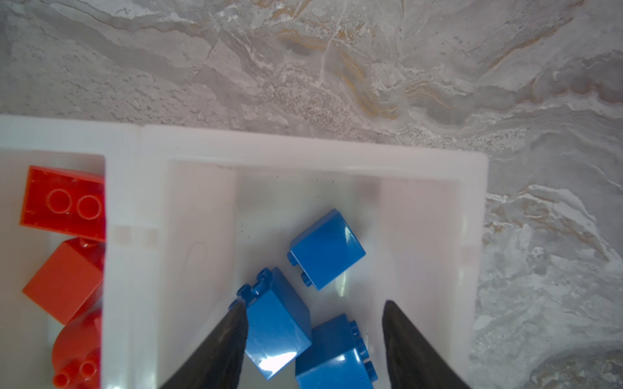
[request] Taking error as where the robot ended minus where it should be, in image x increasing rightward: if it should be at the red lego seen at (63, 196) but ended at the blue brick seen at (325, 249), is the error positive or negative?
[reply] positive
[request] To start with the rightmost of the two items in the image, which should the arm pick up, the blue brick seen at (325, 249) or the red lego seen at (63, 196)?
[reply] the blue brick
